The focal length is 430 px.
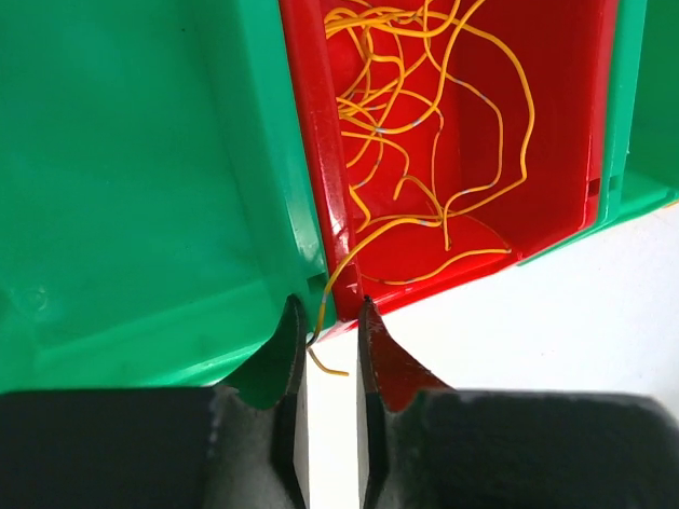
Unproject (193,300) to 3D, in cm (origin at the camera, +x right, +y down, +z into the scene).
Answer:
(-6.9, 2.2, 20.0)

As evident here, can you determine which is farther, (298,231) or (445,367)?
(445,367)

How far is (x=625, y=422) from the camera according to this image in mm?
31

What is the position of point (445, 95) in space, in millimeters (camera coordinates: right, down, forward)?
(51, -77, 206)

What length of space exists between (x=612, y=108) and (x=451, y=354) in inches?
7.59

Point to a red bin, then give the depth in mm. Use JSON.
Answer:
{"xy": [566, 127], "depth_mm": 164}

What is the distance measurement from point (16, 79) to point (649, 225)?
16.34 inches

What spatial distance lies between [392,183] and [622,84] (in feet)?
0.33

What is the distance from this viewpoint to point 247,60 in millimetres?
104

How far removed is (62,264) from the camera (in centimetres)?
17.0

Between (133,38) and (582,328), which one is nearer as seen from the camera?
(133,38)

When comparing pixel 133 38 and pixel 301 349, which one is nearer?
pixel 301 349

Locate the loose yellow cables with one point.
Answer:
[434, 161]

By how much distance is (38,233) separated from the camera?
165mm

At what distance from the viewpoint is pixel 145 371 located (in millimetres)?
166

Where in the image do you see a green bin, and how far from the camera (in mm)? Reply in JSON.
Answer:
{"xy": [124, 157], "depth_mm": 169}

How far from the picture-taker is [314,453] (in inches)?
11.08

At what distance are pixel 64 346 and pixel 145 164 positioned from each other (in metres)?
0.09

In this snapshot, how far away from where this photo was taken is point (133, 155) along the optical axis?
6.69 inches

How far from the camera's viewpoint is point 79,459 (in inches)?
1.17
